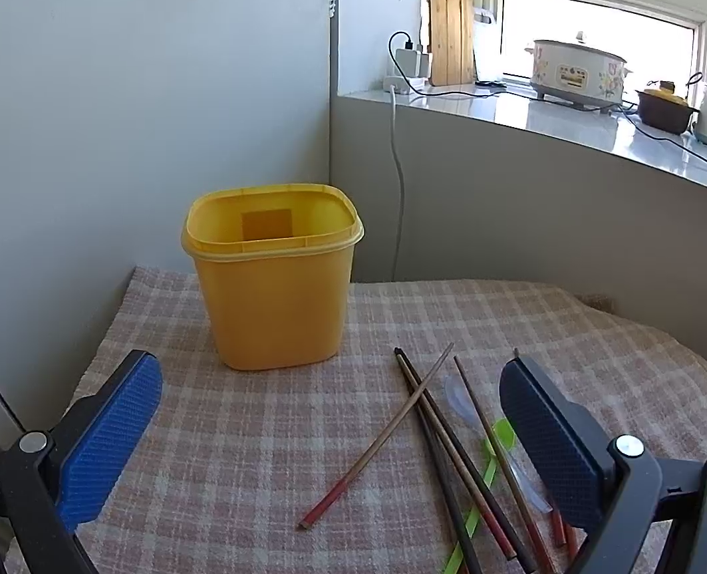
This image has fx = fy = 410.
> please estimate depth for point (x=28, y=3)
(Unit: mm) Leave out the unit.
219
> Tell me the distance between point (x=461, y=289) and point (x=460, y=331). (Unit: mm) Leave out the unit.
80
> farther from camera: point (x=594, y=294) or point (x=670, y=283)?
point (x=594, y=294)
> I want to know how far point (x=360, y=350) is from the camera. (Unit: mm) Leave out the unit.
404
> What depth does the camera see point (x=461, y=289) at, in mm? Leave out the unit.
498
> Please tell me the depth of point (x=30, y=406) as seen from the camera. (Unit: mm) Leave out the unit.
386
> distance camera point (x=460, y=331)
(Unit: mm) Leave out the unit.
434
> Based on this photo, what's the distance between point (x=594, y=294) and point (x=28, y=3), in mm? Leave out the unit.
769
